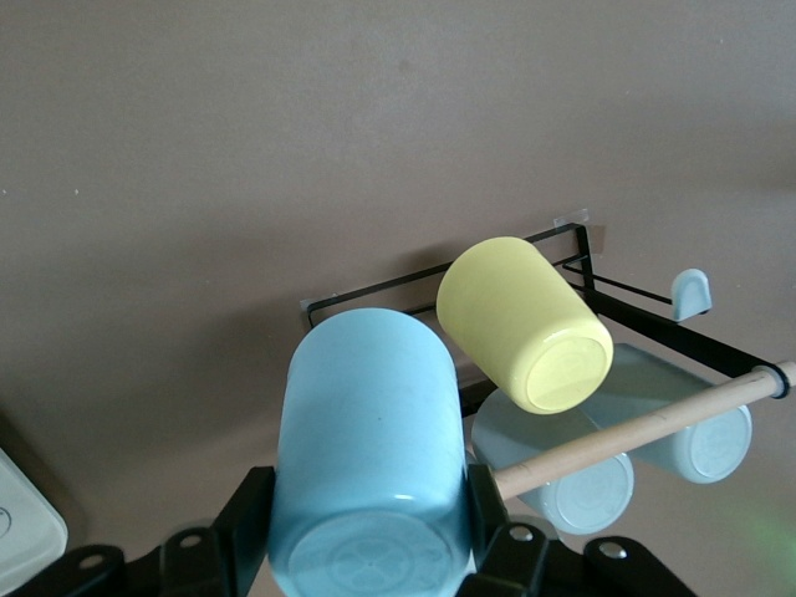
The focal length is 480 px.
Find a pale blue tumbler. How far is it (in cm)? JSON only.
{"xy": [368, 515], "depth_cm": 11.7}
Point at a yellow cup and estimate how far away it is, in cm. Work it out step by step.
Pixel: (506, 307)
Edges: (460, 258), (590, 395)
Span in pixels = √((590 - 460)² + (395 - 258)²) = 189 px
True span ≈ 10.3 cm
Distance from the camera = focal length · true span / span in pixels = 480 · 10.3 / 189 = 26.2 cm
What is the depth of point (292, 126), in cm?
32.3
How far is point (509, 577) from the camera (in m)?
0.093
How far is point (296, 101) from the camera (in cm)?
31.9
